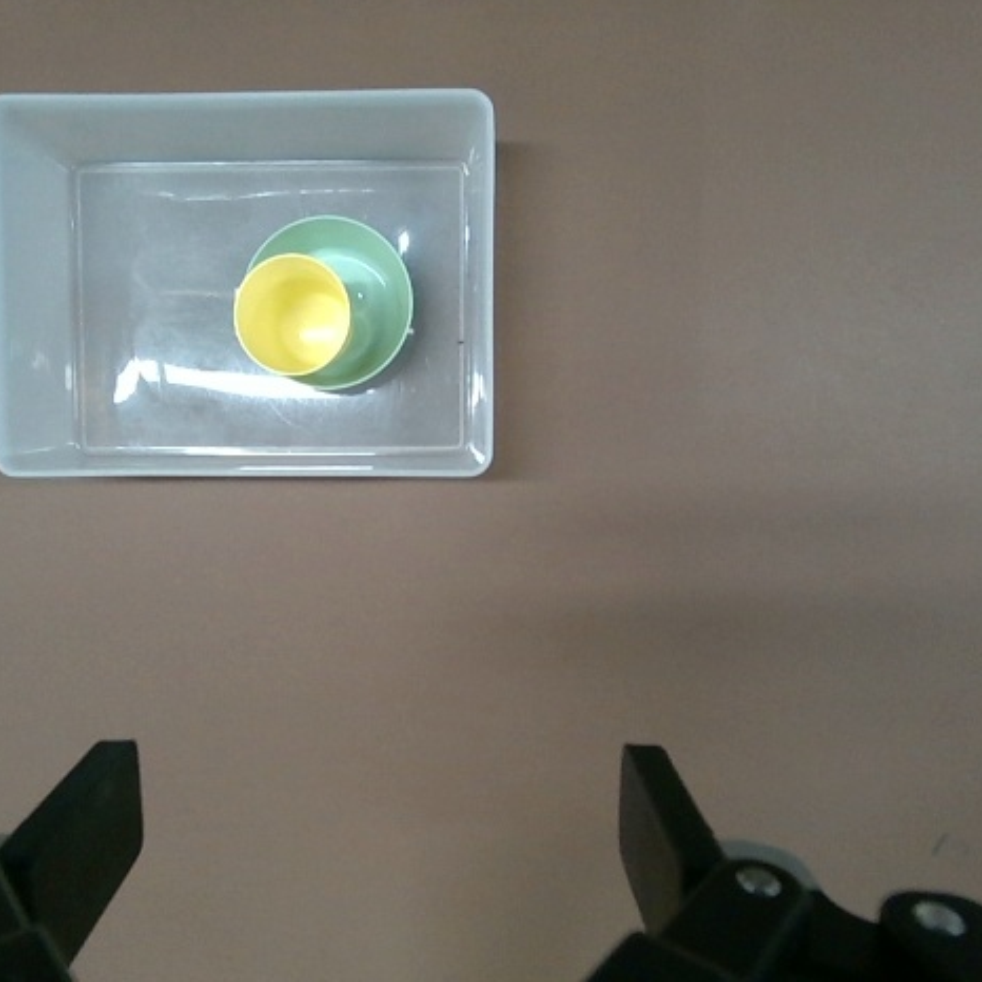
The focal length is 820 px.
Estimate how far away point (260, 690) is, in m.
0.626
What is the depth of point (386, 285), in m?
0.590
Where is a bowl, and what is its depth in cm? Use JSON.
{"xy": [380, 289], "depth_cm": 59.2}
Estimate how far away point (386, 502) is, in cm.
61.8
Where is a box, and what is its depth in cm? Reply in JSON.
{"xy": [26, 289], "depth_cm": 55.4}
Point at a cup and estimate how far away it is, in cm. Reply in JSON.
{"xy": [291, 312], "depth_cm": 54.4}
